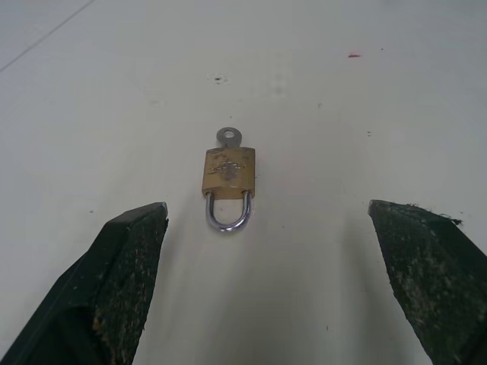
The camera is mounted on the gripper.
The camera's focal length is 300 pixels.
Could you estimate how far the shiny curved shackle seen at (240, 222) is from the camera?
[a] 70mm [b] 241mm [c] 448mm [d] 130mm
[d] 130mm

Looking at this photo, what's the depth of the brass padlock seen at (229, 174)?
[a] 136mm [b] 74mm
[a] 136mm

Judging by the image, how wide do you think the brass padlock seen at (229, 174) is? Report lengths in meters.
0.023m.

